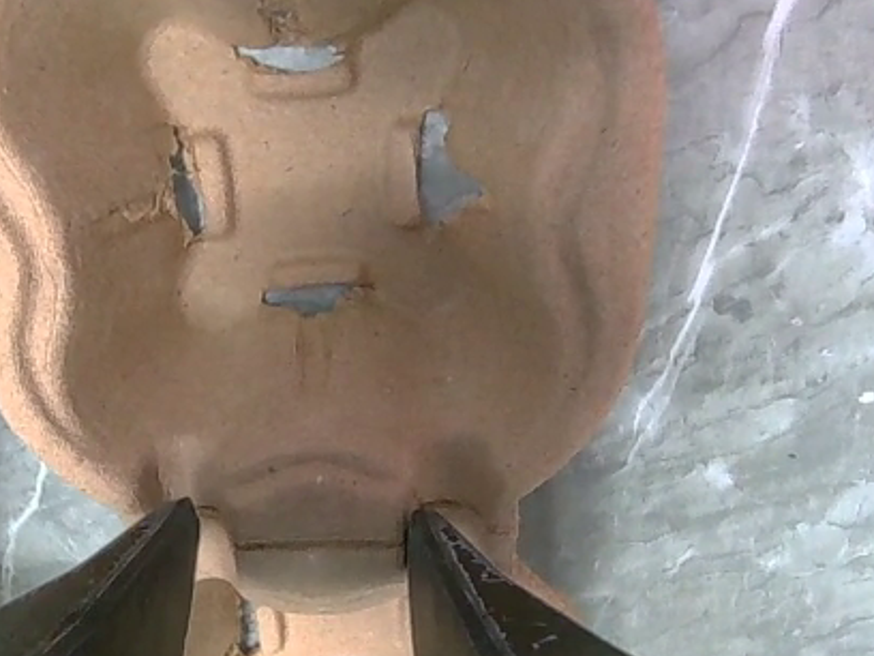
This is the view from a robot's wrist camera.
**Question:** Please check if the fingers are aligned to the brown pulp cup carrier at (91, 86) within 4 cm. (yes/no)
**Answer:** No.

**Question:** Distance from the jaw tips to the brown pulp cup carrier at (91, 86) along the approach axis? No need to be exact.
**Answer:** Around 4 cm.

